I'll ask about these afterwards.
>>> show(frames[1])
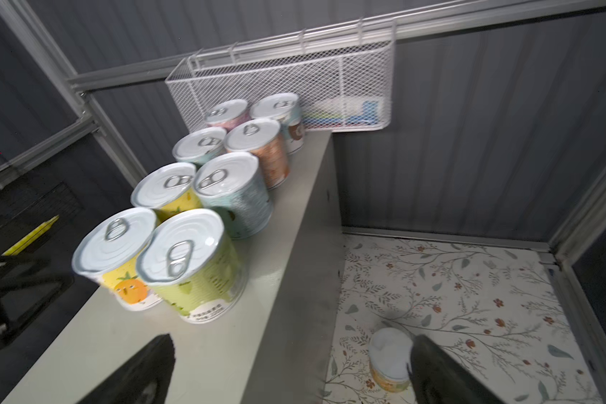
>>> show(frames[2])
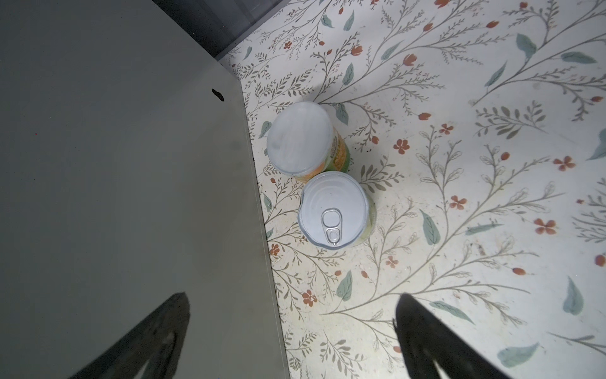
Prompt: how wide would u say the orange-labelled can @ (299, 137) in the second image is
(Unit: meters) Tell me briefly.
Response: 0.074 m, roughly.

